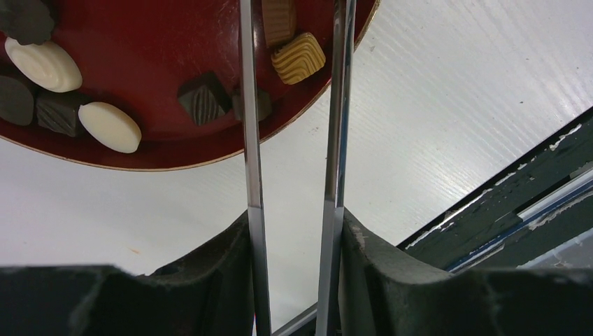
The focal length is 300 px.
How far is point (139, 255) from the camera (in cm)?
30.0
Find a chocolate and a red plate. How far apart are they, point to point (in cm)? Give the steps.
Chocolate: pixel (58, 105), depth ≈ 18.6 cm
Red plate: pixel (143, 45), depth ≈ 18.0 cm
Difference in the image plane ≈ 6.6 cm
Depth difference = 18.6 - 18.0 = 0.6 cm
Distance = √(difference in the image plane² + depth difference²) = √(6.6² + 0.6²) = 6.6 cm
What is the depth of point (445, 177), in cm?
24.5
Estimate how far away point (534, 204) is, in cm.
26.3
